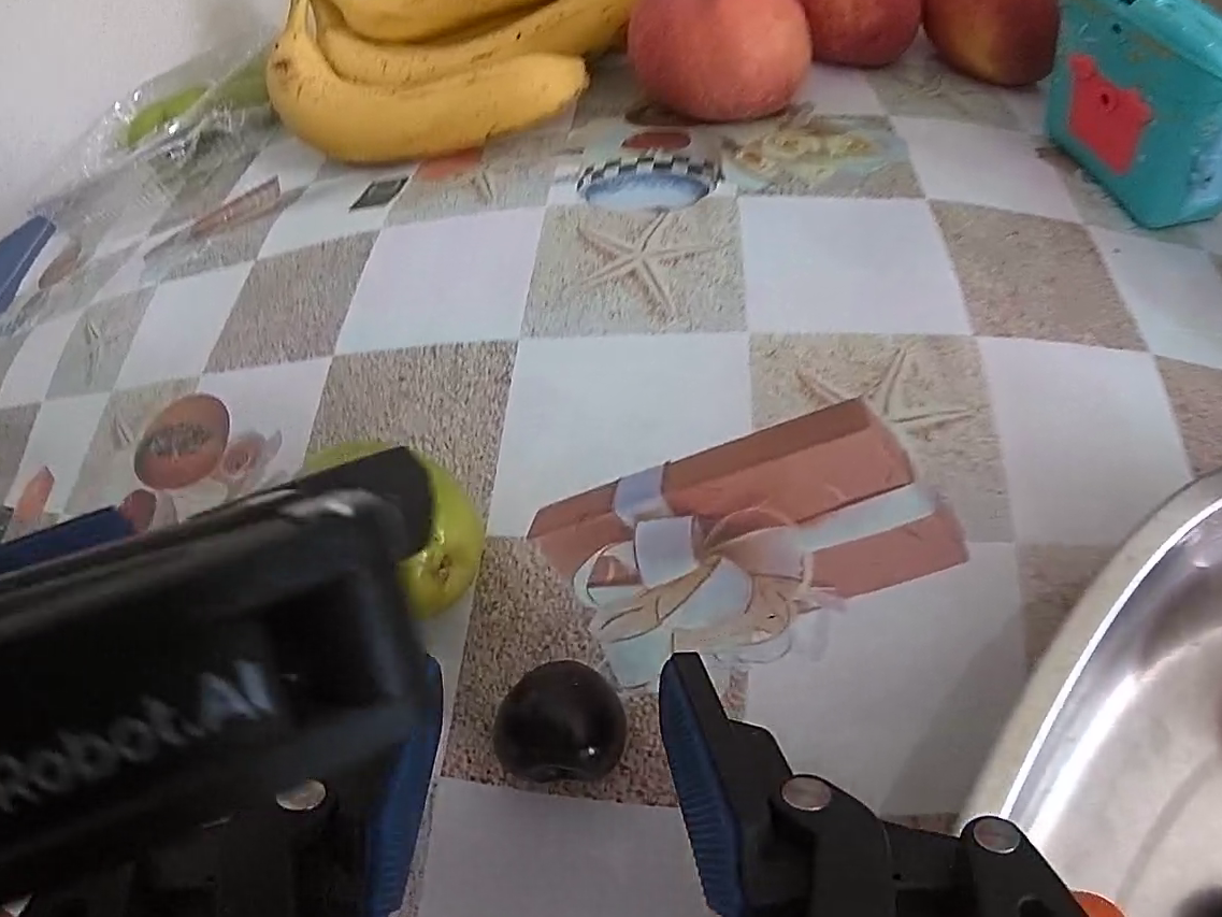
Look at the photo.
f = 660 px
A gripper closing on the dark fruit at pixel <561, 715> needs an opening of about 2.6 cm.
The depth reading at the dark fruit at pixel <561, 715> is 12.1 cm.
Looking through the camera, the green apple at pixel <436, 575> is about 13.8 cm away.
